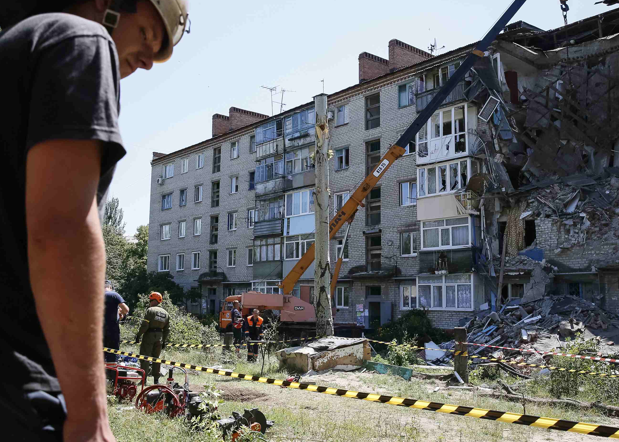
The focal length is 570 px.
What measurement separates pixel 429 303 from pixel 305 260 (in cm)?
1020

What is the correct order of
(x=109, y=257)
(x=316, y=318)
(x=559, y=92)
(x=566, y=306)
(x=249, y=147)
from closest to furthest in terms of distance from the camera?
1. (x=316, y=318)
2. (x=566, y=306)
3. (x=559, y=92)
4. (x=249, y=147)
5. (x=109, y=257)

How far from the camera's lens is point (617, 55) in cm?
2588

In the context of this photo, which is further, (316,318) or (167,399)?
(316,318)

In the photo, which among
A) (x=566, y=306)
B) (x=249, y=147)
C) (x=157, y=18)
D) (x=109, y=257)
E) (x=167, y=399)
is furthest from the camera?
(x=109, y=257)

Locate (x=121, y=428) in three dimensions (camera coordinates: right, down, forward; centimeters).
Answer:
(-222, 244, 667)

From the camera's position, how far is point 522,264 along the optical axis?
26119mm

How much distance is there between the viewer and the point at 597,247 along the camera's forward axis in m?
23.7

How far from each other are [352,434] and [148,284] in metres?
41.0

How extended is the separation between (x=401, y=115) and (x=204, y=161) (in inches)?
818

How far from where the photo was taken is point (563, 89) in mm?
26973

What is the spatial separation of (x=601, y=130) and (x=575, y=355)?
52.8 ft

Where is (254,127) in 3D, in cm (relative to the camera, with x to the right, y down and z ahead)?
(-419, -706, 4305)

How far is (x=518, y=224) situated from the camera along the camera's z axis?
2705cm

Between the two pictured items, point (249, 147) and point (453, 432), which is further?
point (249, 147)

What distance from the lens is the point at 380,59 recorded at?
120 ft

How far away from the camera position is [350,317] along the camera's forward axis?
33.1m

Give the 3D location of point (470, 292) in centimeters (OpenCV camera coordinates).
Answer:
(768, 338, 2747)

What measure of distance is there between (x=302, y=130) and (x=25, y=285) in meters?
37.4

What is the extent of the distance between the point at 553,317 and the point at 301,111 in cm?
2200

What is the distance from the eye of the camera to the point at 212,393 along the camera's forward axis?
264 inches

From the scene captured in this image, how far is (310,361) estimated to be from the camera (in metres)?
15.5
